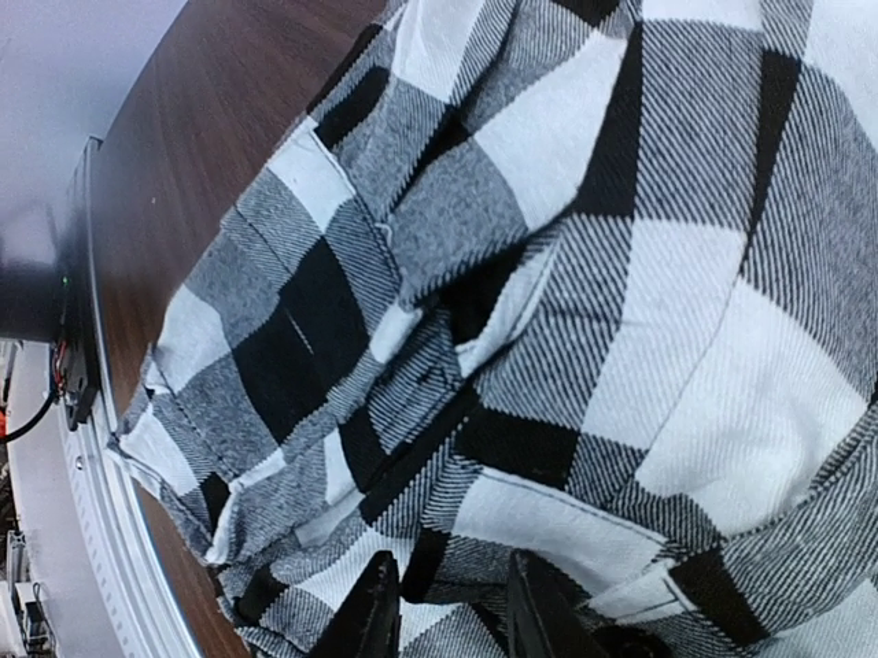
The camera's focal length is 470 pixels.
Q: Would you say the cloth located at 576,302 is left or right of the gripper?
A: Right.
